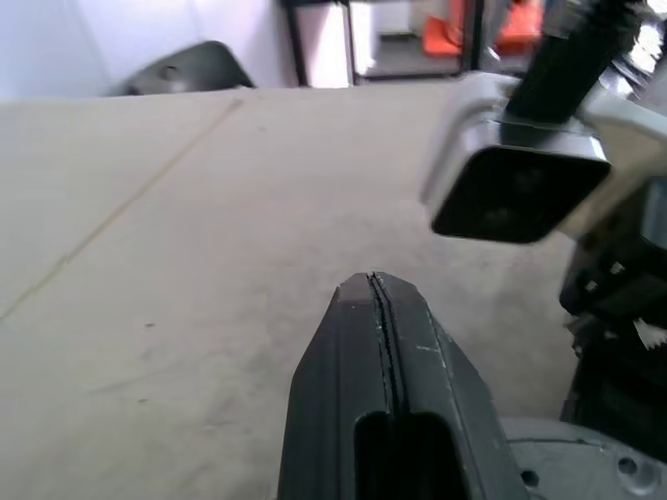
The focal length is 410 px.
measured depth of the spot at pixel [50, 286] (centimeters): 23.0
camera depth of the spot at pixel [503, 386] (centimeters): 15.4
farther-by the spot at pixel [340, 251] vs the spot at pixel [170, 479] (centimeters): 8.8
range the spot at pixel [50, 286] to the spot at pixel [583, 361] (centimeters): 26.2
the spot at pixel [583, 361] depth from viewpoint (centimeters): 13.3
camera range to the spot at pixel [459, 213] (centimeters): 12.6
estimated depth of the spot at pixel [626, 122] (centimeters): 11.1
